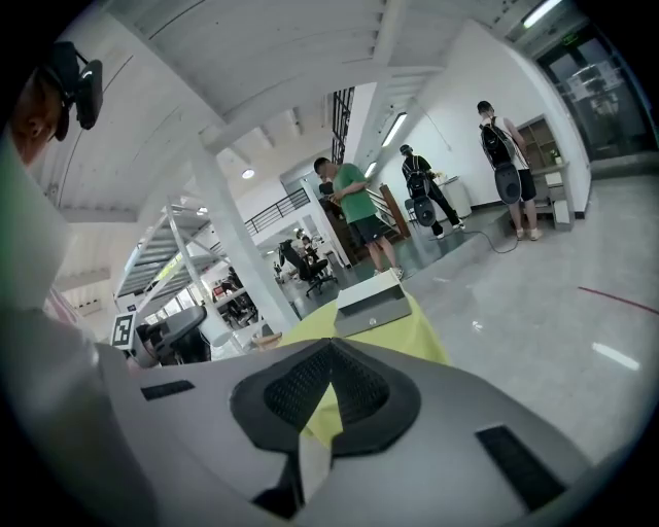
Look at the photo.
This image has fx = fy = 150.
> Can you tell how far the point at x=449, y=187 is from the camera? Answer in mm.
2341 millimeters.
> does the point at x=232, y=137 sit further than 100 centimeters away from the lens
Yes.
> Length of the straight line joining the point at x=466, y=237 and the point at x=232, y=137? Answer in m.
3.127 meters.
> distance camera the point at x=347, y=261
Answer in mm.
3397 millimeters.
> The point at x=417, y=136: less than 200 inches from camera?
Yes.
